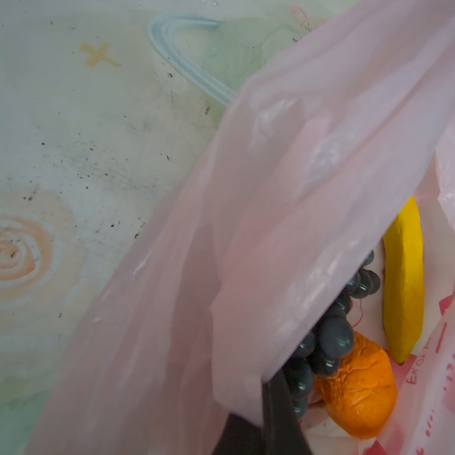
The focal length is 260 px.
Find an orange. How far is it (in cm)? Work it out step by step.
Location: (359, 394)
Edges: (334, 421), (388, 358)
Apparent span = sqrt((388 - 334)^2 + (421 - 358)^2) = 83 px
True span: about 4.6 cm
Depth = focal length * true span / apparent span = 260 * 4.6 / 83 = 14.4 cm
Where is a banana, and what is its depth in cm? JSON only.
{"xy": [402, 239], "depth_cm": 21.9}
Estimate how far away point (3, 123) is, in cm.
14.5
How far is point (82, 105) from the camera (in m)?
0.166
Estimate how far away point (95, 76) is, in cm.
17.4
